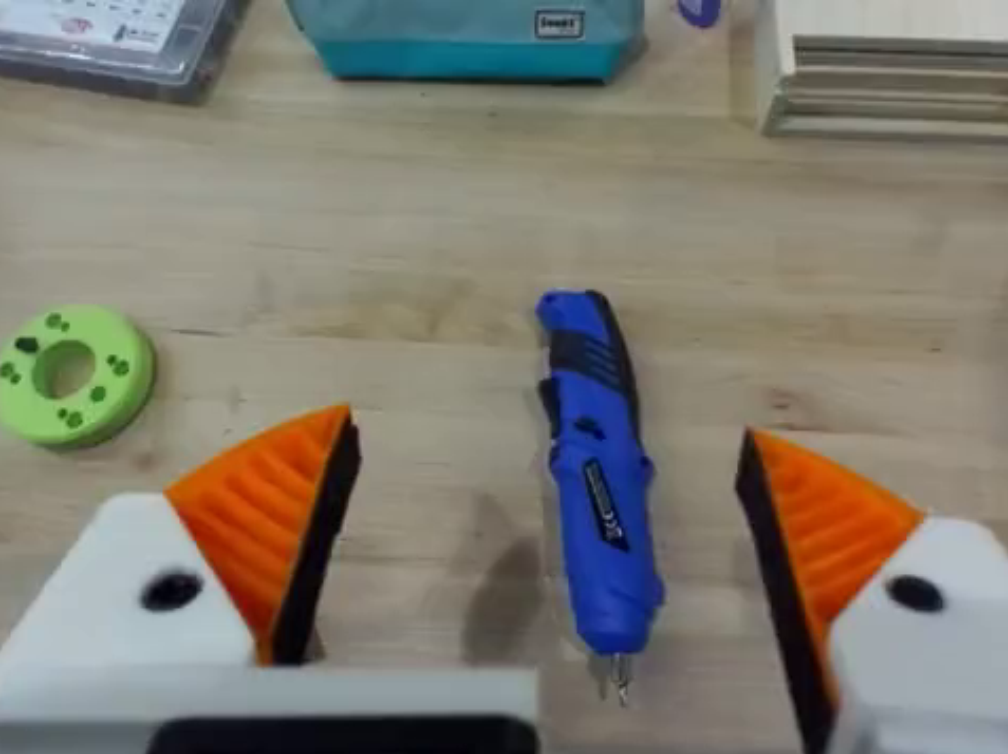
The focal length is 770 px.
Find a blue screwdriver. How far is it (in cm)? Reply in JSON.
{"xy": [590, 400], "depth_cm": 42.9}
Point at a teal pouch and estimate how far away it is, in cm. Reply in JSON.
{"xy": [379, 39], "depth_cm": 53.8}
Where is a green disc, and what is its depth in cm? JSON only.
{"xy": [79, 347], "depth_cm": 47.0}
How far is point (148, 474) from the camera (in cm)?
45.6
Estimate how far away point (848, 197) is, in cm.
51.9
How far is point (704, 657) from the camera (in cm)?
41.3
